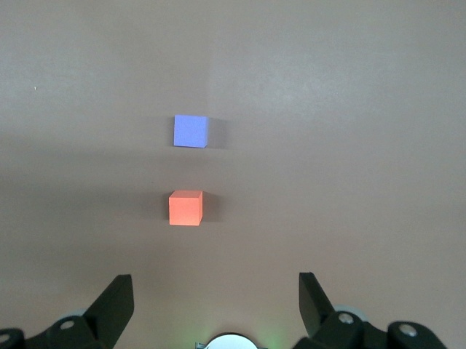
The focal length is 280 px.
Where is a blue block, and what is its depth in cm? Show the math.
Location: (191, 129)
Endpoints: (174, 130), (207, 132)
Size in the image = sqrt((207 - 174)^2 + (132 - 130)^2) = 33 px
Physical size ≈ 6.6 cm
Depth = focal length * physical size / size in the image = 280 * 6.6 / 33 = 56.0 cm
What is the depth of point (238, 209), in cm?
64.8
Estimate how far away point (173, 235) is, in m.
0.665
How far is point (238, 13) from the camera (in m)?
0.560
